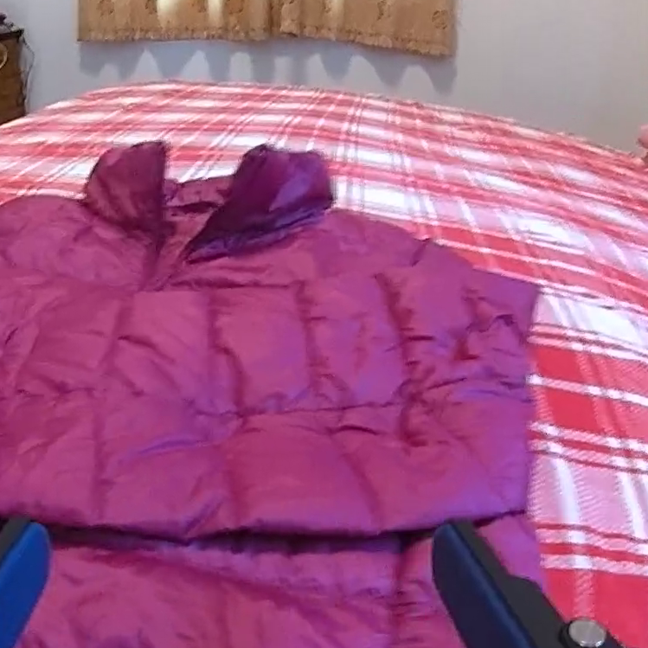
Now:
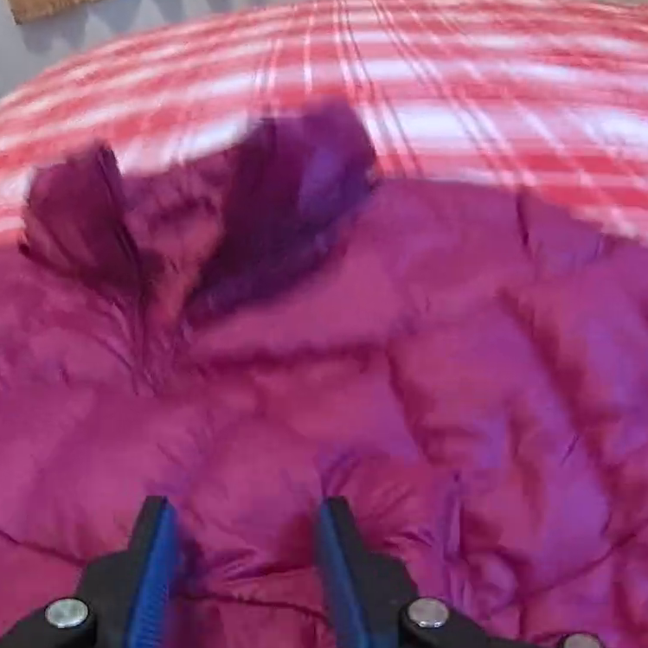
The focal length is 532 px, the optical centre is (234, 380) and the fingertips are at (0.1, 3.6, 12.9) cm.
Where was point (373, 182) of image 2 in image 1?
[327, 212]
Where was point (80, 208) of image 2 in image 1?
[136, 179]
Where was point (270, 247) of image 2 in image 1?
[249, 228]
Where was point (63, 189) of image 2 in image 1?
[126, 164]
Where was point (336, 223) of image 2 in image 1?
[295, 226]
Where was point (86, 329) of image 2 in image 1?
[117, 250]
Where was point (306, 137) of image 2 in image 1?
[288, 167]
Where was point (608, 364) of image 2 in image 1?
[429, 313]
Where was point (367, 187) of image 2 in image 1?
[322, 214]
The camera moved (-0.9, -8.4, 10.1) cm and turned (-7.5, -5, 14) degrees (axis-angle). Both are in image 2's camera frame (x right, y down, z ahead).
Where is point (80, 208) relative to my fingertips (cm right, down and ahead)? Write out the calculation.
Match in image 1: (136, 179)
Lens distortion: significant, but it mostly cancels in the depth
Corrected for the turn = (136, 179) rotated by (7.5, 5, -14) degrees = (123, 126)
Shift in y = 126 − 208 = -82 px
Pixels from centre = 126 − 380 = -254 px
Depth = (focal length × move down − pixels from centre × move ahead) / shift = (532 × (-8.4) − (-254) × 10.1) / (-82) = (-4468.8 − (-2565.4)) / (-82) = -1903.4 / (-82) = 23.2 cm
Right of the camera ≈ -7.2 cm
Down from the camera ≈ -8.0 cm
From the fingertips = (right, down, depth) − fingertips = (-7.2, -8.0, 23.2) − (0.1, 3.6, 12.9) = (-7.3, -11.6, 10.3) cm
If I closed now, would that point be between the fingertips? no
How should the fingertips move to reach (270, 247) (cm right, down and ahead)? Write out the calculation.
Match in image 1: (249, 228)
Lens distortion: small
Corrected for the turn = (249, 228) rotated by (7.5, 5, -14) degrees = (249, 144)
Shift in y = 144 − 247 = -103 px
Pixels from centre = 144 − 380 = -236 px
Depth = (focal length × move down − pixels from centre × move ahead) / shift = (532 × (-8.4) − (-236) × 10.1) / (-103) = (-4468.8 − (-2383.6)) / (-103) = -2085.2 / (-103) = 20.2 cm
Right of the camera = (x − centre x) × depth / focal length = (270 − 234) × 20.2 / 532 = 1.4 cm
Down from the camera = (y − centre y) × depth / focal length = (247 − 380) × 20.2 / 532 = -5.0 cm
From the fingertips = (right, down, depth) − fingertips = (1.4, -5.0, 20.2) − (0.1, 3.6, 12.9) = (1.3, -8.6, 7.3) cm
If I closed now, would that point be between the fingertips? no
